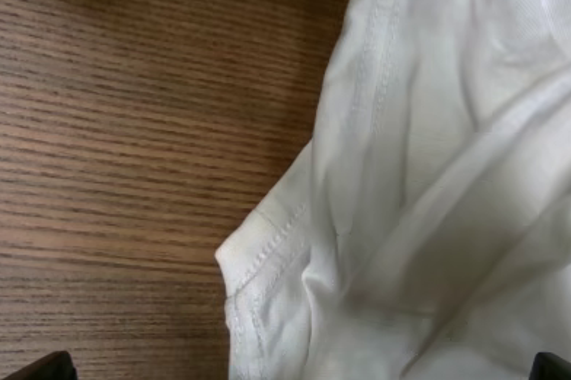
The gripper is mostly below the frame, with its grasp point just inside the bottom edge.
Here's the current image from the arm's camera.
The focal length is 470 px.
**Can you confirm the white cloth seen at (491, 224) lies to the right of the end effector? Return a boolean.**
True

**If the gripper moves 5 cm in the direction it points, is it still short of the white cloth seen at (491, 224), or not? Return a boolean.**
True

